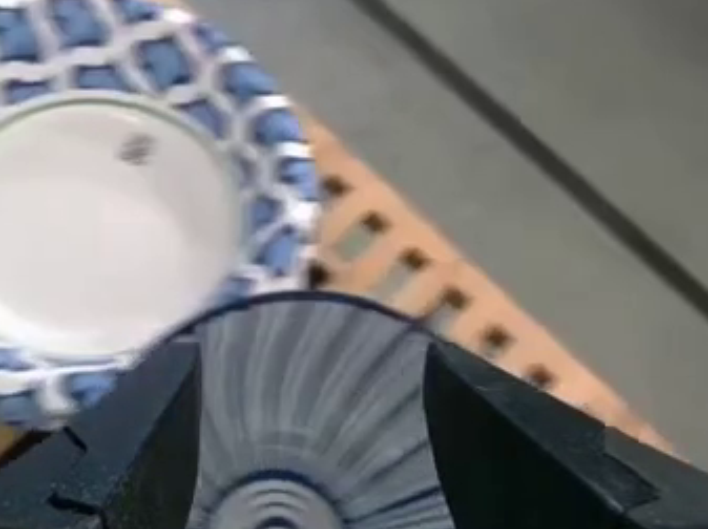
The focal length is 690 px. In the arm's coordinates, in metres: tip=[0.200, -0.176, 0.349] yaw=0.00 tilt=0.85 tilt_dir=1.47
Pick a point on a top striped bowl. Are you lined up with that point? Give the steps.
Top striped bowl: pixel (280, 517)
Going straight down, the gripper lands at: (267, 479)
Offset right in the picture ≈ 0.005 m
Offset up in the picture ≈ -0.009 m
Picture right, in the arm's axes = (cos(yaw), sin(yaw)) = (cos(0.00), sin(0.00)) = (1.000, 0.000)
Picture up, in the arm's axes = (-sin(yaw), cos(yaw)) = (0.000, 1.000)
Move = offset right × picture right + offset up × picture up = 0.005 × (1.000, 0.000) + (-0.009) × (0.000, 1.000) = (0.005, -0.009) m
New position = tip + move = (0.200, -0.176) + (0.005, -0.009) = (0.205, -0.185) m
Length of the move = √(0.005² + (-0.009)²) = 0.010 m
Lined up (within 0.02 m)? 0.010 < 0.02, so yes
